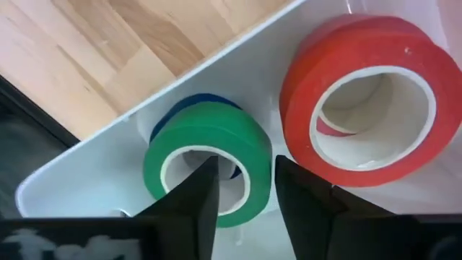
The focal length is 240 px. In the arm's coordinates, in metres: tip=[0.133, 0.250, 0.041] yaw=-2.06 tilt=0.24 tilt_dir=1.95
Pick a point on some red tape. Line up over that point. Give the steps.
Red tape: pixel (364, 97)
Going straight down, the gripper lands at: (252, 168)
Gap right in the picture: about 0.057 m
Gap up in the picture: about 0.020 m
Picture right, in the arm's axes = (cos(yaw), sin(yaw)) = (cos(-2.06), sin(-2.06)) = (-0.470, -0.883)
Picture up, in the arm's axes = (-sin(yaw), cos(yaw)) = (0.883, -0.470)
Move = gap right * picture right + gap up * picture up = 0.057 * (-0.470, -0.883) + 0.020 * (0.883, -0.470) = (-0.009, -0.060) m
Target = tip + move = (0.133, 0.250) + (-0.009, -0.060) = (0.124, 0.190) m
Length of the move = sqrt((-0.009)^2 + (-0.060)^2) = 0.061 m
Lined up already (within 0.02 m)? 0.061 >= 0.02, so no
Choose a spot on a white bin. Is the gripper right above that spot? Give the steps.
White bin: pixel (86, 180)
Going straight down, the gripper lands at: (252, 168)
Gap right in the picture: about -0.081 m
Gap up in the picture: about -0.010 m
Picture right, in the arm's axes = (cos(yaw), sin(yaw)) = (cos(-2.06), sin(-2.06)) = (-0.470, -0.883)
Picture up, in the arm's axes = (-sin(yaw), cos(yaw)) = (0.883, -0.470)
Move = gap right * picture right + gap up * picture up = -0.081 * (-0.470, -0.883) + (-0.010) * (0.883, -0.470) = (0.029, 0.076) m
Target = tip + move = (0.133, 0.250) + (0.029, 0.076) = (0.162, 0.326) m
Length of the move = sqrt(0.029^2 + 0.076^2) = 0.081 m
Lined up (within 0.02 m)? 0.081 >= 0.02, so no
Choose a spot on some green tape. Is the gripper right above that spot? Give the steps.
Green tape: pixel (208, 126)
Going straight down, the gripper lands at: (252, 168)
Gap right in the picture: about -0.020 m
Gap up in the picture: about 0.021 m
Picture right, in the arm's axes = (cos(yaw), sin(yaw)) = (cos(-2.06), sin(-2.06)) = (-0.470, -0.883)
Picture up, in the arm's axes = (-sin(yaw), cos(yaw)) = (0.883, -0.470)
Move = gap right * picture right + gap up * picture up = -0.020 * (-0.470, -0.883) + 0.021 * (0.883, -0.470) = (0.028, 0.008) m
Target = tip + move = (0.133, 0.250) + (0.028, 0.008) = (0.161, 0.258) m
Length of the move = sqrt(0.028^2 + 0.008^2) = 0.029 m
Lined up (within 0.02 m)? 0.029 >= 0.02, so no
